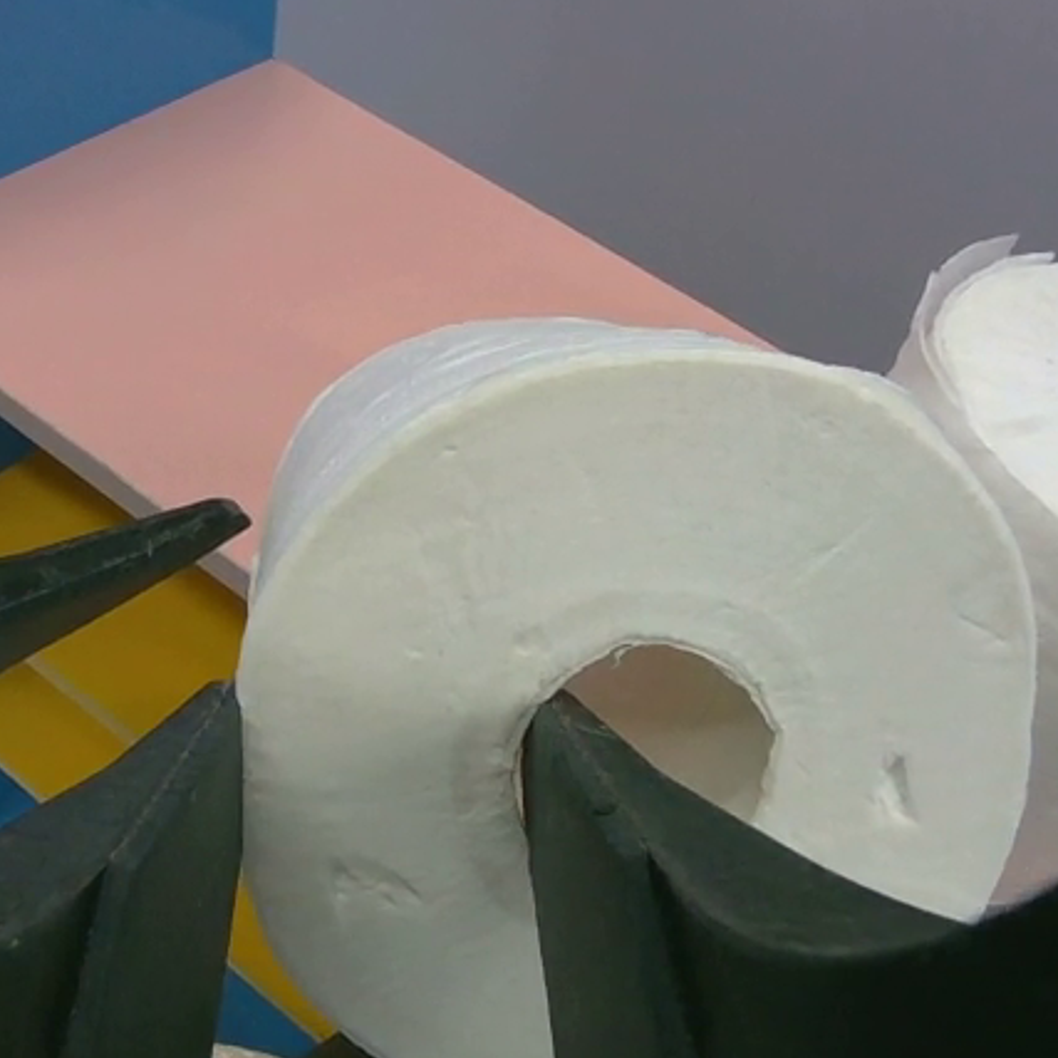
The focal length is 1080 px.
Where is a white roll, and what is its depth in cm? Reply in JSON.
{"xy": [576, 489], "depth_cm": 12.6}
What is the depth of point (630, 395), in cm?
12.3
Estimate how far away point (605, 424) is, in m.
0.124
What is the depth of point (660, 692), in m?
0.146
